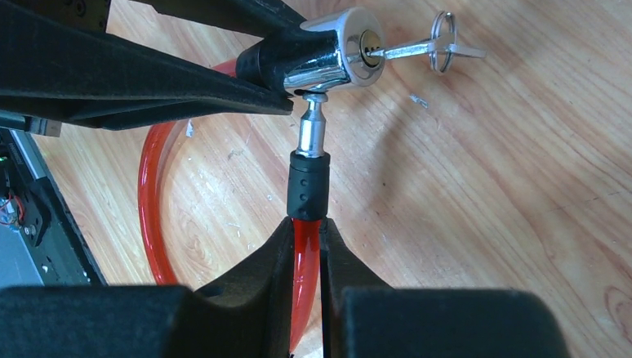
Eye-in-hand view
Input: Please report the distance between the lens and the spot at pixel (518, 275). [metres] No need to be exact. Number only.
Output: 0.14
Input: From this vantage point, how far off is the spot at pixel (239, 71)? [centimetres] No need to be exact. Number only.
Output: 14
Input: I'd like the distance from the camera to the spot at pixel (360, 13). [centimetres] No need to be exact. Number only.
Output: 11
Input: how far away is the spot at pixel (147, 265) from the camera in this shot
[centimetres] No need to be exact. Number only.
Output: 31
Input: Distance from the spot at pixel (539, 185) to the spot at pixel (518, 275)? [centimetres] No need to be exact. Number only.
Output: 4
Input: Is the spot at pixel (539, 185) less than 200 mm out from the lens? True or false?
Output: True
